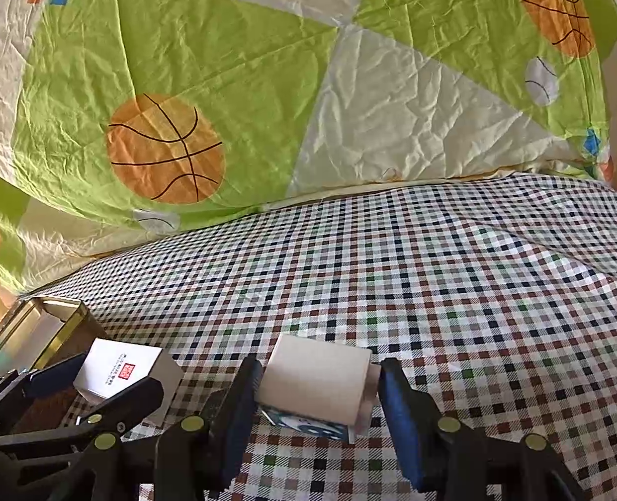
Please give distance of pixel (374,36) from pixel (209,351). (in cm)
33.9

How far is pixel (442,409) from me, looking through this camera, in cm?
13.0

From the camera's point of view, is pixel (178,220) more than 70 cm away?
No

